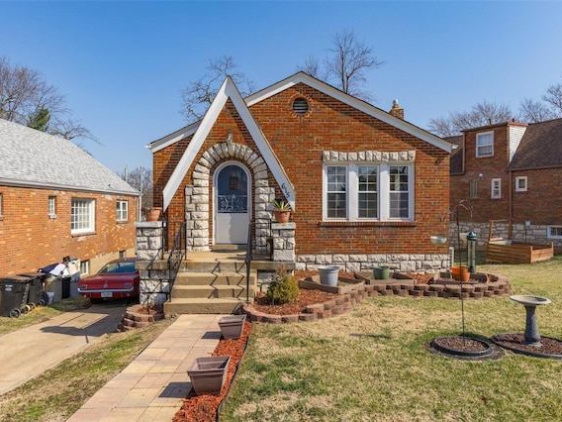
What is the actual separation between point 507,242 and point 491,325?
1652cm

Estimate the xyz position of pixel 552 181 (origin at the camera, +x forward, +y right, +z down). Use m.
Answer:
(20.83, 14.53, -1.57)

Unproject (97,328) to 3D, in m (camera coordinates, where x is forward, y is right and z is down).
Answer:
(9.88, -4.63, 2.95)

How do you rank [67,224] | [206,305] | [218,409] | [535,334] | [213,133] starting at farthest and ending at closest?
1. [67,224]
2. [213,133]
3. [206,305]
4. [535,334]
5. [218,409]

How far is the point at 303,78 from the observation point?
1163 centimetres

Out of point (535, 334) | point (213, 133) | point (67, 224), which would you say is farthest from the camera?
point (67, 224)

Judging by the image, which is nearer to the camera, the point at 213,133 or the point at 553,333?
the point at 553,333

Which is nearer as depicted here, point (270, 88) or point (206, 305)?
point (206, 305)

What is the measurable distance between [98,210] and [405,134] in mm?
14644

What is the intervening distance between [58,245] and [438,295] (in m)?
13.9

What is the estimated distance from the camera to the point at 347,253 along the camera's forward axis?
11.6m

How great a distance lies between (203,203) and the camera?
35.7ft

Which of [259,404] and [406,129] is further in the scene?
[406,129]

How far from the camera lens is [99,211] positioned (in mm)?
18998

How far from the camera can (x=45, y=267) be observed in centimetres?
1365

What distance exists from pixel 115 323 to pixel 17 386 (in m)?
3.83

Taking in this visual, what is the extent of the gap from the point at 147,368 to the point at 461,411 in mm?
4112

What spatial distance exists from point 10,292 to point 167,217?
17.6 ft

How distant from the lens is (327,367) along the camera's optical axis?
5.40m

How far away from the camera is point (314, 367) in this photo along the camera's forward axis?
5389mm

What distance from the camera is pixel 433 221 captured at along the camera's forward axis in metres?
11.6

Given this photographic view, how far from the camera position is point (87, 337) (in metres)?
9.17

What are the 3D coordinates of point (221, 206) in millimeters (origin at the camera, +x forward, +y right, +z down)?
(11321, -1733, -131)
